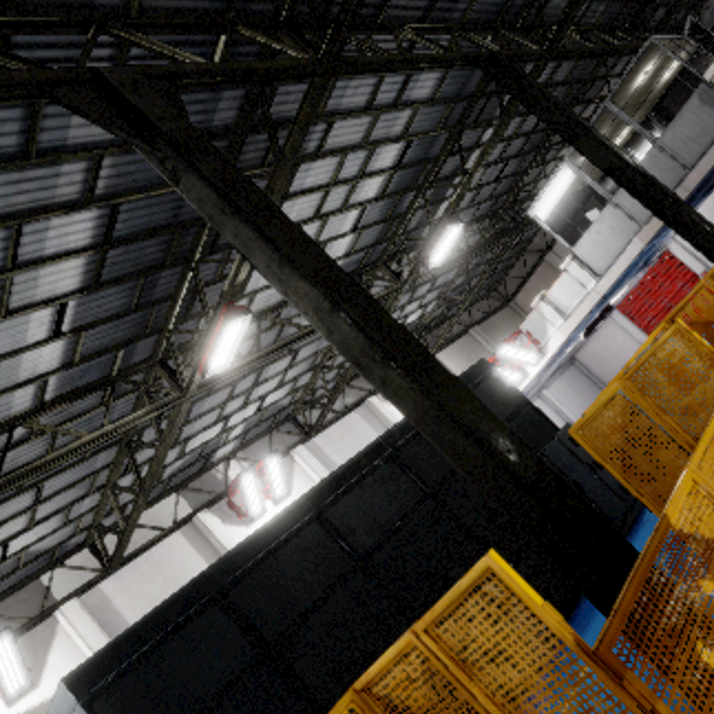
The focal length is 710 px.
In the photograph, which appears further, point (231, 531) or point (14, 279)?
point (231, 531)

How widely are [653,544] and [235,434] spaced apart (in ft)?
63.2

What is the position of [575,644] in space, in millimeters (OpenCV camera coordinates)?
(1203, 1546, 3824)

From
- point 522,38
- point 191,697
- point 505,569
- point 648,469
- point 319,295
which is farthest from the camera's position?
point 522,38

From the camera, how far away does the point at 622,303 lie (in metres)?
31.9

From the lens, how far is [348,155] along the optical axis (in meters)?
14.6

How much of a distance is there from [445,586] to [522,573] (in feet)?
5.40

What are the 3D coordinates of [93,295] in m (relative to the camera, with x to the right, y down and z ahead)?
(-4.16, -1.06, 12.24)

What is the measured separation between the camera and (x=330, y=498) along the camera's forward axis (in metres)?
11.9

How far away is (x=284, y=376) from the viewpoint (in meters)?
22.0

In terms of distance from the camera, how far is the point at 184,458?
21208mm

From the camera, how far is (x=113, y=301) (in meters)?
12.8

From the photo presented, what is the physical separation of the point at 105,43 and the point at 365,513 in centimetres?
781

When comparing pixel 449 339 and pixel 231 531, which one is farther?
pixel 449 339

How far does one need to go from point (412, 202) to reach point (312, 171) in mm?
5419

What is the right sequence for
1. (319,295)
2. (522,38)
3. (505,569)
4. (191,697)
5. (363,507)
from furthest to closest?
(522,38)
(363,507)
(191,697)
(319,295)
(505,569)

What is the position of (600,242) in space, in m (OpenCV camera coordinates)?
(7.08, -3.33, 19.46)

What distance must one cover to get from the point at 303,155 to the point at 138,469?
8.42 metres

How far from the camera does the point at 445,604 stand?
14.3ft

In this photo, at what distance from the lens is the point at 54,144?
364 inches

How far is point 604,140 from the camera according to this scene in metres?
12.2

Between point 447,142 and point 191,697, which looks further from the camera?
point 447,142

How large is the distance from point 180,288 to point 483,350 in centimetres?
2076
